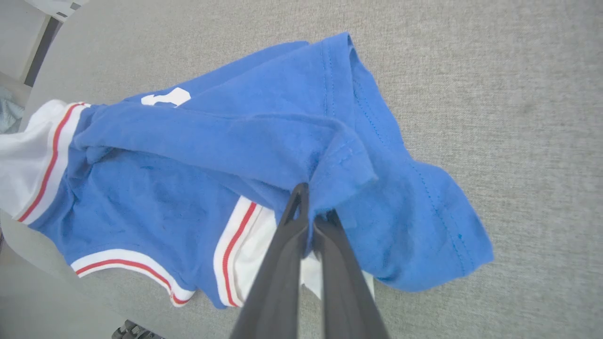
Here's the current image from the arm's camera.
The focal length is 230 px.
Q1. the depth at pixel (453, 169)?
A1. 13.3 cm

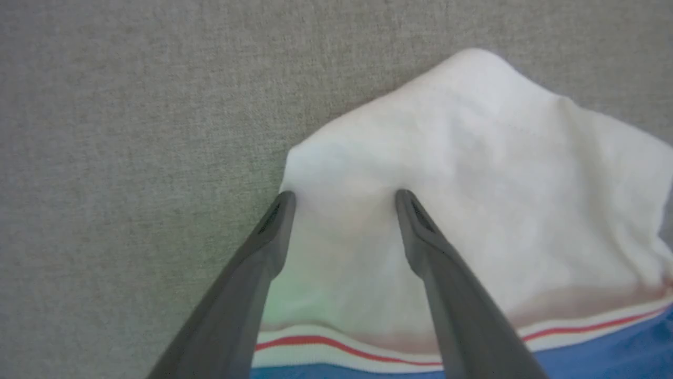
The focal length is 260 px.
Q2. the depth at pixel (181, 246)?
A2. 9.1 cm

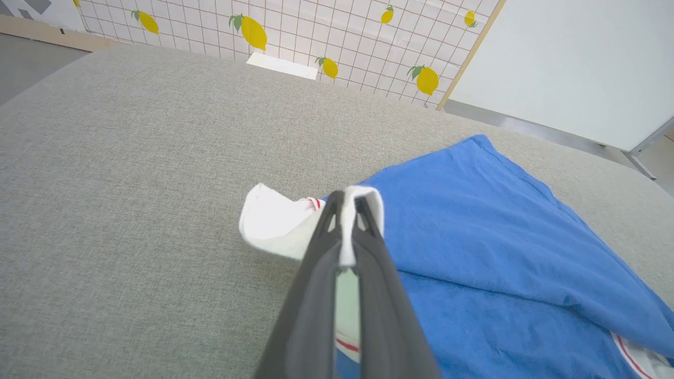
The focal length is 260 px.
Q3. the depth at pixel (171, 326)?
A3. 15.6 cm

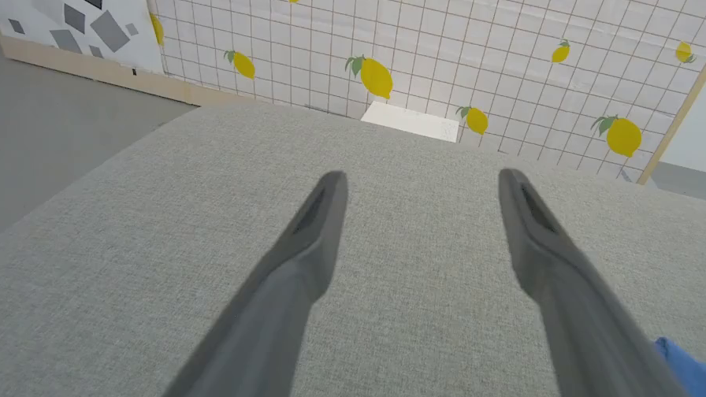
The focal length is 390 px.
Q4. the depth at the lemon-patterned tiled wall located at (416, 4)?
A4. 77.0 cm

